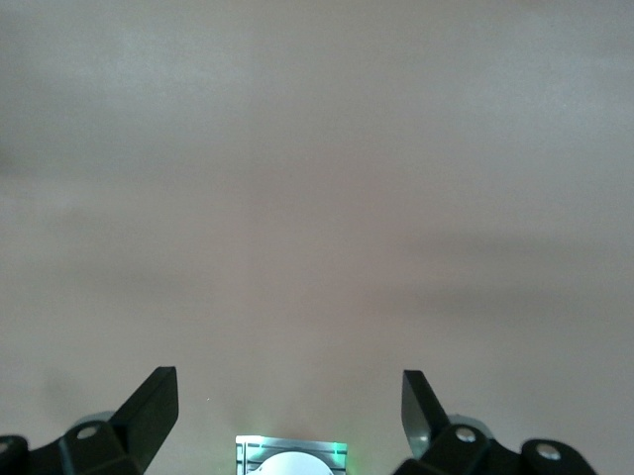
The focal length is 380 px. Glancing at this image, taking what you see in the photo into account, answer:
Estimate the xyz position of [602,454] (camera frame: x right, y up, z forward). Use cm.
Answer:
(47.6, -36.3, 64.0)

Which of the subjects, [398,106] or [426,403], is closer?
[426,403]

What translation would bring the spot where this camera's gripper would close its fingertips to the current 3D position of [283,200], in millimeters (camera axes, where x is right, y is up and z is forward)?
(-41, 115, 390)

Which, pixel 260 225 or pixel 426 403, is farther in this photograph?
pixel 260 225

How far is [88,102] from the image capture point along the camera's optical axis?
528mm

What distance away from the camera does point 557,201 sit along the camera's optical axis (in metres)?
0.541

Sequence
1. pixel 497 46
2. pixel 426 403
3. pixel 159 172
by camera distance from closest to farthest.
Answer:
pixel 426 403
pixel 497 46
pixel 159 172

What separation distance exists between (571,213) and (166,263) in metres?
0.600

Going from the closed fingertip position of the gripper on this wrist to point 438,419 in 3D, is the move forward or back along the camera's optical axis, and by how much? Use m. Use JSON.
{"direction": "back", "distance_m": 0.049}

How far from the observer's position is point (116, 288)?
59.7cm

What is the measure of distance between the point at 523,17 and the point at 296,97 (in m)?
0.307

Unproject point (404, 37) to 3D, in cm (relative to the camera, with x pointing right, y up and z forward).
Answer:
(11.1, 26.3, 49.5)

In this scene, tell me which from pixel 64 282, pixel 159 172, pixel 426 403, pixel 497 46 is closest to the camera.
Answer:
pixel 426 403

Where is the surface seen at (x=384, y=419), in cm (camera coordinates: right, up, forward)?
(11.0, -30.3, 64.1)

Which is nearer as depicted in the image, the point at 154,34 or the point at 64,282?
the point at 154,34

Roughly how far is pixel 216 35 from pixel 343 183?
0.848 ft

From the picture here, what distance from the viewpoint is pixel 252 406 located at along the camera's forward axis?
2.112 feet

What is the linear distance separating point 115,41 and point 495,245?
0.601 metres

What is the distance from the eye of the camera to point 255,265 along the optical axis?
580mm

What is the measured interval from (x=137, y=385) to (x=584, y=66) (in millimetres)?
820

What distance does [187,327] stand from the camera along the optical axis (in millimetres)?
610

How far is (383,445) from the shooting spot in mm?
654

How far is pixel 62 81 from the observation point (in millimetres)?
523

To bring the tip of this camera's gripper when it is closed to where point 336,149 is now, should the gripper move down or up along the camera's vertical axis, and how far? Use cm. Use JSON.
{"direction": "up", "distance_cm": 18.4}

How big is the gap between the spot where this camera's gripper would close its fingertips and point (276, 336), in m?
0.459

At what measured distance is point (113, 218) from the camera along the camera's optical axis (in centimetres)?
56.9

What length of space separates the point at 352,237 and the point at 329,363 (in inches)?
8.41
